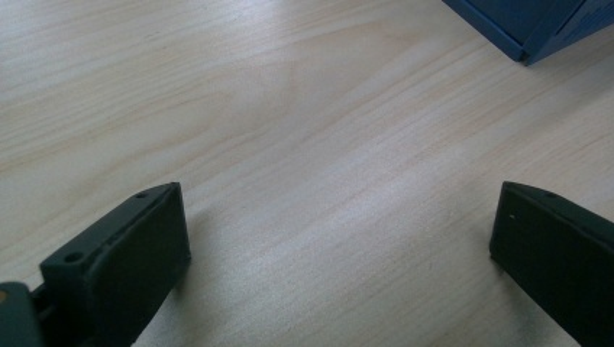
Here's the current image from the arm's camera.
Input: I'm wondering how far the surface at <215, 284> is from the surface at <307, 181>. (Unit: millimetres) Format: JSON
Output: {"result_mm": 44}
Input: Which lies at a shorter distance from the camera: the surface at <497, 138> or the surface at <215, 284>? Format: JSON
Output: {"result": "surface at <215, 284>"}
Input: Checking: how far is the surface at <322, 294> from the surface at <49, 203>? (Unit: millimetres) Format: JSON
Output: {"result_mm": 95}
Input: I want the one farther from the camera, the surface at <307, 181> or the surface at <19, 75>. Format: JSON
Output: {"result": "surface at <19, 75>"}
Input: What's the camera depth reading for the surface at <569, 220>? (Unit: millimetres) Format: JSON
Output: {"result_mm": 62}
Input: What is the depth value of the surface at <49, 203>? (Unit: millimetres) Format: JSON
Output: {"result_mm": 105}
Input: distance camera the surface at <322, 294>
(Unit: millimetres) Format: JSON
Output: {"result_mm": 92}
